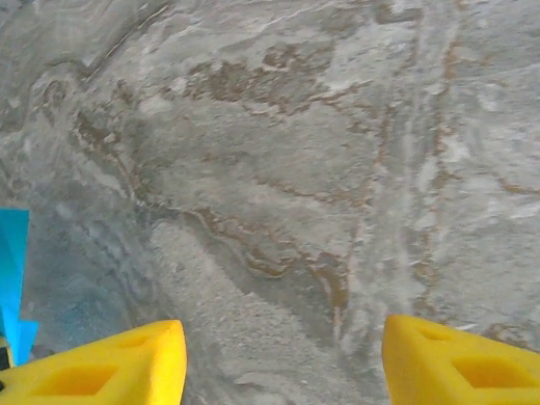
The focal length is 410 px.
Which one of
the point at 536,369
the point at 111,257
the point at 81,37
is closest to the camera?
the point at 536,369

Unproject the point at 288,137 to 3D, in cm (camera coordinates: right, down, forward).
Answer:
(1.1, -3.9, 24.1)

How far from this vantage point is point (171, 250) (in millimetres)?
299

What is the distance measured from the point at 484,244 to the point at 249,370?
15.6 centimetres

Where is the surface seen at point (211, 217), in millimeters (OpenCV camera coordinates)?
(-40, 10, 277)

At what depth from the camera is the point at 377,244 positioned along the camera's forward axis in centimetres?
20.6

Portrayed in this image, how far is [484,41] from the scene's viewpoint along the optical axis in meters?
0.178

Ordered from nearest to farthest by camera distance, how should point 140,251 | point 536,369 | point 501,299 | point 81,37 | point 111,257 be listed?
1. point 536,369
2. point 501,299
3. point 140,251
4. point 111,257
5. point 81,37

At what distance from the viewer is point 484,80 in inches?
6.99

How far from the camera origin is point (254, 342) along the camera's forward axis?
9.90 inches

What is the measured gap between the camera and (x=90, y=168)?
1.210 feet

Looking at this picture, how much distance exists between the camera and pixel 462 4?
184mm

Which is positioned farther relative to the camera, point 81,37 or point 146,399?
point 81,37

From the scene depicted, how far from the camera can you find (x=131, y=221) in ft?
1.082

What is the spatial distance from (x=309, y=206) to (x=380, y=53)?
0.297 ft

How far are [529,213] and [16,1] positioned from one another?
1.961 feet

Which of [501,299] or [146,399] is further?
[501,299]

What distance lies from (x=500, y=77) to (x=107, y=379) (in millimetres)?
186

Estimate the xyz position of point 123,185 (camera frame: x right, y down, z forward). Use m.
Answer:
(-0.122, -0.014, 0.339)

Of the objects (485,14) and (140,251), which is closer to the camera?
(485,14)

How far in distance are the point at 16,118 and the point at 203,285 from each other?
1.145 feet

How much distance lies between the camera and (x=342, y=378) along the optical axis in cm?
21.6

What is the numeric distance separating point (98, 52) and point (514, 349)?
0.395 metres
